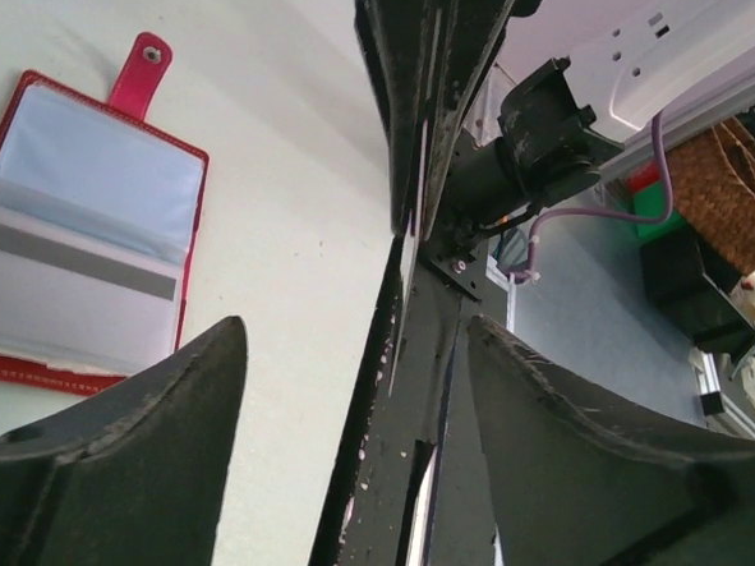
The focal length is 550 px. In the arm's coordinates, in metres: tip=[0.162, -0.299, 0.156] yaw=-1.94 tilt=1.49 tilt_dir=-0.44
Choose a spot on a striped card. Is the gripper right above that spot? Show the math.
Striped card: pixel (73, 288)
Where the gripper would land: (149, 444)
Gap right in the image ≈ -0.051 m
Gap up in the image ≈ 0.057 m
Image right, in the arm's axes = (cos(yaw), sin(yaw)) = (cos(-1.94), sin(-1.94)) = (-0.361, -0.933)
Image up, in the arm's axes = (-sin(yaw), cos(yaw)) = (0.933, -0.361)
Move = gap right × image right + gap up × image up = -0.051 × (-0.361, -0.933) + 0.057 × (0.933, -0.361) = (0.072, 0.027) m
New position = tip + move = (0.162, -0.299) + (0.072, 0.027) = (0.234, -0.272) m
Length of the move = √(0.072² + 0.027²) = 0.077 m
Lined up (within 0.02 m)? 0.077 ≥ 0.02, so no
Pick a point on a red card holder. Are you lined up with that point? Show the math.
Red card holder: pixel (60, 240)
Where the gripper would land: (149, 444)
Gap right in the image ≈ -0.062 m
Gap up in the image ≈ 0.078 m
Image right, in the arm's axes = (cos(yaw), sin(yaw)) = (cos(-1.94), sin(-1.94)) = (-0.361, -0.933)
Image up, in the arm's axes = (-sin(yaw), cos(yaw)) = (0.933, -0.361)
Move = gap right × image right + gap up × image up = -0.062 × (-0.361, -0.933) + 0.078 × (0.933, -0.361) = (0.095, 0.030) m
New position = tip + move = (0.162, -0.299) + (0.095, 0.030) = (0.257, -0.269) m
Length of the move = √(0.095² + 0.030²) = 0.100 m
Lined up (within 0.02 m)? 0.100 ≥ 0.02, so no
